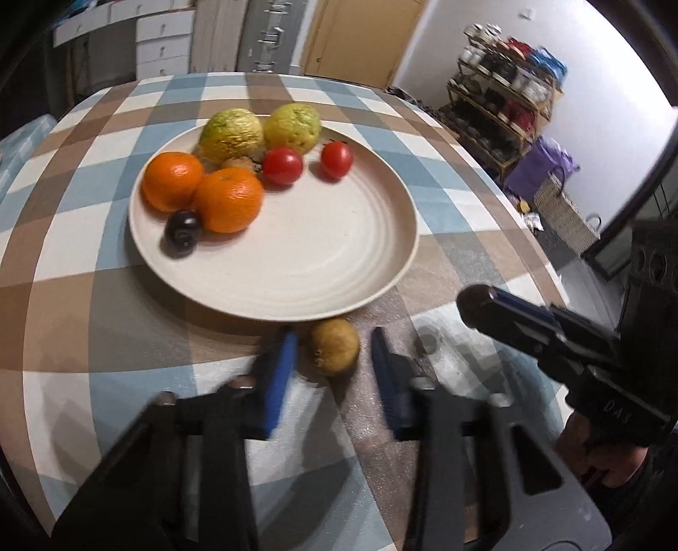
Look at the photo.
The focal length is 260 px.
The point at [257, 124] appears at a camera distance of 7.6 in.
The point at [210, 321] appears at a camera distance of 5.5 in.
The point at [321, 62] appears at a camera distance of 73.3 in.
